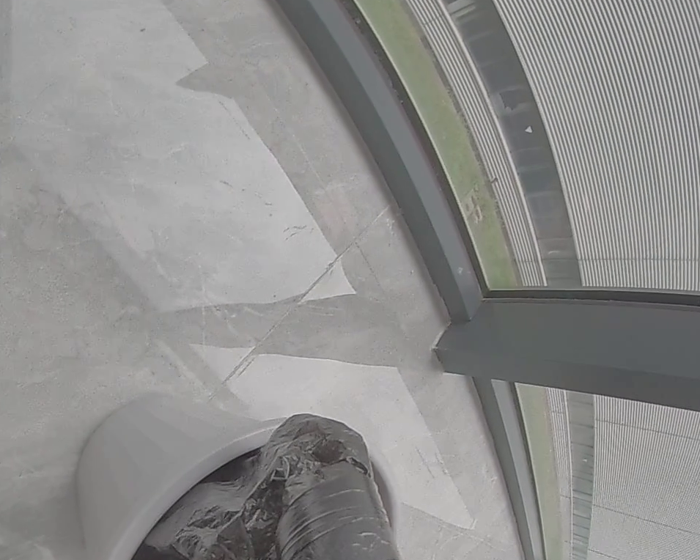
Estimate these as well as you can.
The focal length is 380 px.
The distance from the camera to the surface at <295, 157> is 0.507 m.
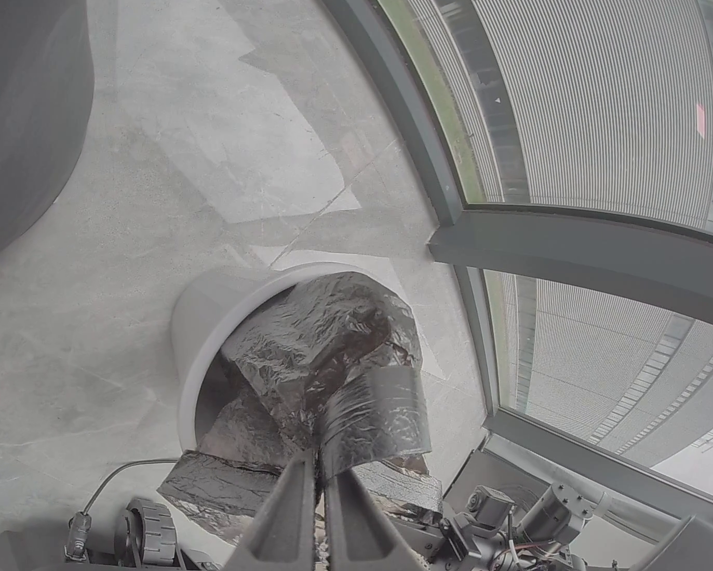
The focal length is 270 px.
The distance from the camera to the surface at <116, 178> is 0.240 m.
